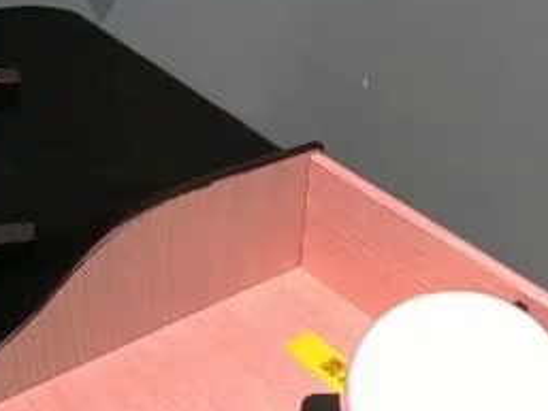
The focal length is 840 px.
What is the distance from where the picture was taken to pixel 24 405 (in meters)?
0.287

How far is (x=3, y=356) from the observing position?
0.280m

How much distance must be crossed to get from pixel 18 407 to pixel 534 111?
11.36 inches

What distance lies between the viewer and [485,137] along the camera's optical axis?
46.8cm

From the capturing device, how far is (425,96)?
0.496m

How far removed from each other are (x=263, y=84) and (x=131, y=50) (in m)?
0.188

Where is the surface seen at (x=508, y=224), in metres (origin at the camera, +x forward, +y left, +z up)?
(0.474, -0.136, -0.011)

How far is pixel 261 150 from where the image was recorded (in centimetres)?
61.6

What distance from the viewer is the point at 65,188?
55.8cm

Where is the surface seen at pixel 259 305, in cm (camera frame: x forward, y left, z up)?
(33.3, 0.5, -3.8)

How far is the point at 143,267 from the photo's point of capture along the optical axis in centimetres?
30.1

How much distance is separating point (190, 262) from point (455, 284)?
9.6 cm

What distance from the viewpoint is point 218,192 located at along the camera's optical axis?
1.005 feet

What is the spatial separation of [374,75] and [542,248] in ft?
0.506

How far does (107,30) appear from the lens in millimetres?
788

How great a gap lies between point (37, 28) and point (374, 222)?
1.808 ft

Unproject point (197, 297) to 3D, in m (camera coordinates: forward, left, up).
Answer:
(0.324, 0.027, -0.034)
